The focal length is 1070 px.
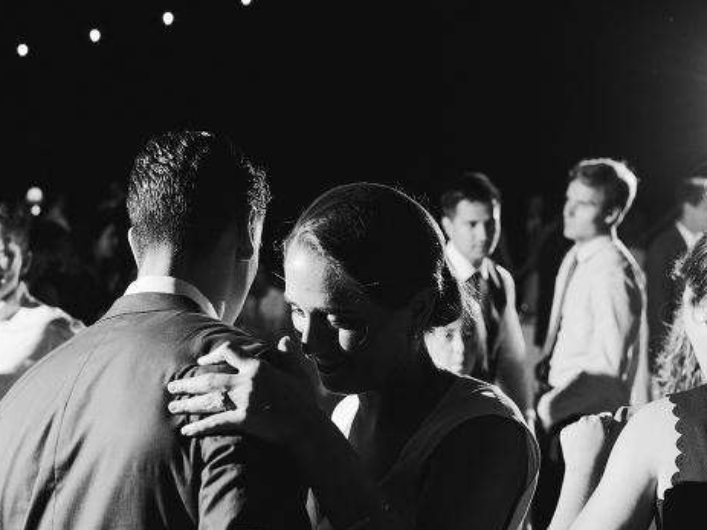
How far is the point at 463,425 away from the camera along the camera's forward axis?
1357 mm

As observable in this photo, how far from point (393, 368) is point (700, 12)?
35.0 ft

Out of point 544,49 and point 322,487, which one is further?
point 544,49

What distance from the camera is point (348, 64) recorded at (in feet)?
37.3

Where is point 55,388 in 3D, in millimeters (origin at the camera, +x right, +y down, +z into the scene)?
(-352, 148, 1278)

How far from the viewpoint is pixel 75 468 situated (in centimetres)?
122

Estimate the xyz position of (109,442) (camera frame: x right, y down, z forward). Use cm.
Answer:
(-27, 20, 120)

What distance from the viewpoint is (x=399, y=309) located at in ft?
4.72

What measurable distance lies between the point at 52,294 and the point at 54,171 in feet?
29.4

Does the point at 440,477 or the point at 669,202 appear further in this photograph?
the point at 669,202

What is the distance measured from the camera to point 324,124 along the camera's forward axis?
1149cm

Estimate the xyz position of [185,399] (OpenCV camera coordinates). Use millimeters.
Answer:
(-182, 147, 1168)

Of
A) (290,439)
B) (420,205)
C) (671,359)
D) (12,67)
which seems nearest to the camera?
(290,439)

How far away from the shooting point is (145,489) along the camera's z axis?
1.18 metres

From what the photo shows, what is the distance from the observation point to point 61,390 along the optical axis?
1269 mm

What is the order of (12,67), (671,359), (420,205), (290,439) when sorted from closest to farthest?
(290,439), (420,205), (671,359), (12,67)

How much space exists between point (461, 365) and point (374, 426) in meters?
1.57

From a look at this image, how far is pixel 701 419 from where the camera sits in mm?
1430

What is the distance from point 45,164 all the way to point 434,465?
12664 mm

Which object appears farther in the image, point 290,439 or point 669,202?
point 669,202

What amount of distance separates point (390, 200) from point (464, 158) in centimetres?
1137

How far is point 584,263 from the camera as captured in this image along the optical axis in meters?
3.83

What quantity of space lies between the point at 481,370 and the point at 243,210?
2139 mm
